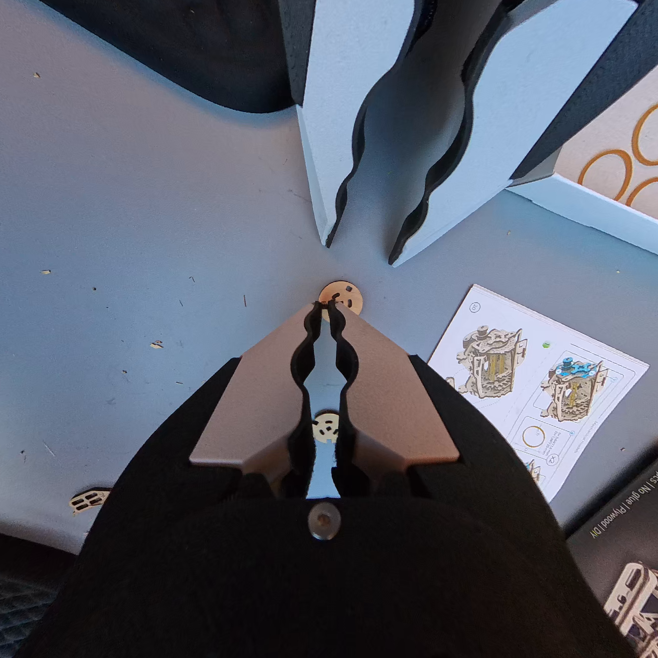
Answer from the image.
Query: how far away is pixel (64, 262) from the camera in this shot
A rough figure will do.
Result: 15cm
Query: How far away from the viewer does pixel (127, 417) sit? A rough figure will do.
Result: 18cm
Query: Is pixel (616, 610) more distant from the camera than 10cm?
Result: yes
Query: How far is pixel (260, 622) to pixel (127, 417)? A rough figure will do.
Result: 19cm
